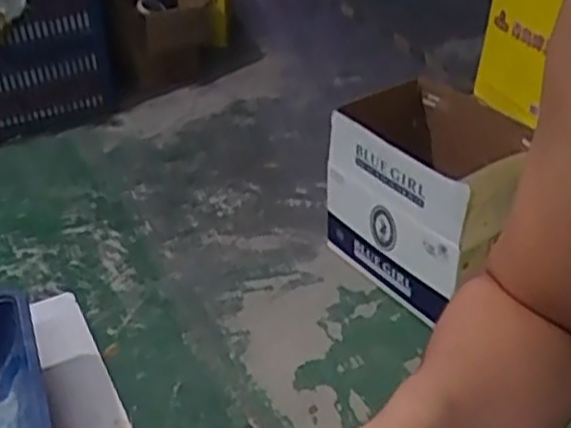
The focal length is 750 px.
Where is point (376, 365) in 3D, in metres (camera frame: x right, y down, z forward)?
(0.160, 0.266, 1.320)

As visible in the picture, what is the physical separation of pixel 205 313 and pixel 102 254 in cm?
27.6

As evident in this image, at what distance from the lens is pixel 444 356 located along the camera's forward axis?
345mm

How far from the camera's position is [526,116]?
1334 mm

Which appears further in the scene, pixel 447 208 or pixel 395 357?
pixel 395 357

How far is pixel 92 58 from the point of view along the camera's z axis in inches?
73.40

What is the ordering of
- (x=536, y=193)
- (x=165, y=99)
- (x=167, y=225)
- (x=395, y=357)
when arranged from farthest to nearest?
(x=165, y=99) → (x=167, y=225) → (x=395, y=357) → (x=536, y=193)

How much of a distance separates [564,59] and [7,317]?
0.32 m

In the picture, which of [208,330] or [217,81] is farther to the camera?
[217,81]

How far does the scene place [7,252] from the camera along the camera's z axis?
1.54m

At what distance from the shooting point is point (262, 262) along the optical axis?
1.53 metres

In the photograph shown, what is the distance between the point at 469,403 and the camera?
30.2 centimetres

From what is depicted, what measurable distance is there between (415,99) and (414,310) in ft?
1.41

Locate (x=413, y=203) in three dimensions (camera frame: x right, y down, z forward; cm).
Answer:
(21.4, -1.8, 126.1)

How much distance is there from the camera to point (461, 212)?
3.943 feet

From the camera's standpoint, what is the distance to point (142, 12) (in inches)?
72.82

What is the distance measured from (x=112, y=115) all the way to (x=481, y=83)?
988 mm

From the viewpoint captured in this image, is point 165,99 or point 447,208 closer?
point 447,208

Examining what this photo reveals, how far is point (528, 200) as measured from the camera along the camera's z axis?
362 mm

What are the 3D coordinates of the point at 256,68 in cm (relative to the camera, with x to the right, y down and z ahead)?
(-8.4, -41.9, 214.9)

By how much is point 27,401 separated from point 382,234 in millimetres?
1041

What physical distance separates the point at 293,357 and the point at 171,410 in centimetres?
23.5

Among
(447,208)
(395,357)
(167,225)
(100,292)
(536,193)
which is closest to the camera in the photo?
(536,193)
